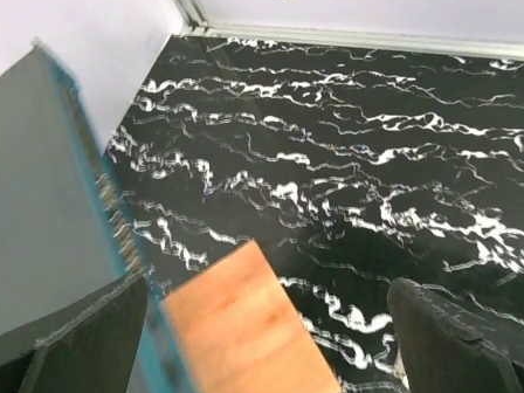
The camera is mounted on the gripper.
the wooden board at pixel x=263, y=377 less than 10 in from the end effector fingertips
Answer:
No
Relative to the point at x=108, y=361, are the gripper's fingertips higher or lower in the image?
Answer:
Higher
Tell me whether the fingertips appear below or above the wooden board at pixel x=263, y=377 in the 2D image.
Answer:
Above
